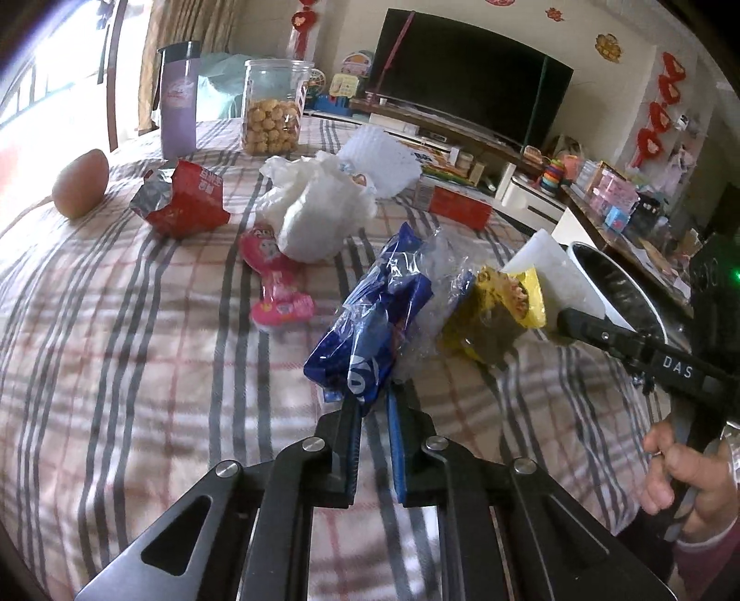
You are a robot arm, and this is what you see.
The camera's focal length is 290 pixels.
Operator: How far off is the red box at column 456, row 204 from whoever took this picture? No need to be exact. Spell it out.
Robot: Twenty-seven centimetres
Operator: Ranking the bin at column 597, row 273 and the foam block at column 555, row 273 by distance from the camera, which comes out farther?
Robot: The bin
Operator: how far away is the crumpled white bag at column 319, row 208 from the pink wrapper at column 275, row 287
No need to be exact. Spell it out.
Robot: Five centimetres
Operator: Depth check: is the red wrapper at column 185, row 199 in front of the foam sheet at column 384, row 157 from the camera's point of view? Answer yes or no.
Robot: Yes
